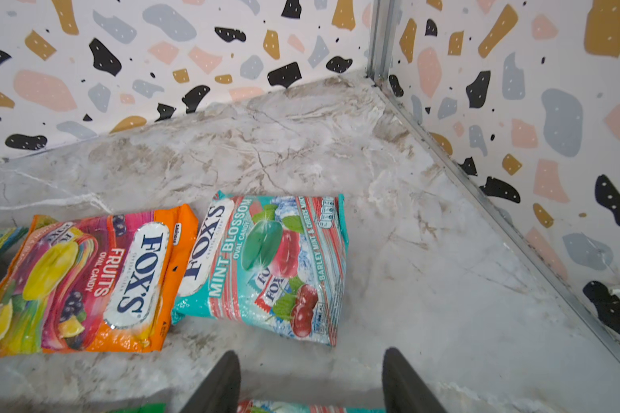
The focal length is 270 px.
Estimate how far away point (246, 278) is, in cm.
21.9
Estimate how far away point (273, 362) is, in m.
0.22
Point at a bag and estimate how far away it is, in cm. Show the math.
Position in the image: (87, 289)
Edge pixels: (69, 221), (80, 351)
Size in pixels = √((80 - 69)² + (351 - 221)²) = 130 px
Actual size ≈ 12.1 cm
Distance = focal length · actual size / size in pixels = 270 · 12.1 / 130 = 25.1 cm
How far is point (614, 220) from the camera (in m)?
0.23
